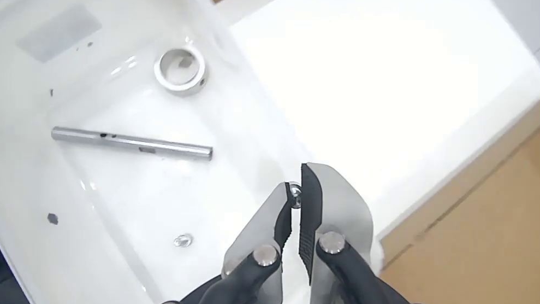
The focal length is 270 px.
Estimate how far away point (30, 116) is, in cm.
24.5
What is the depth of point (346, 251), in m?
0.084
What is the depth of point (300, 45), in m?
0.287
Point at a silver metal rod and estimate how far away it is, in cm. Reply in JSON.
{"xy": [60, 133], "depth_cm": 24.2}
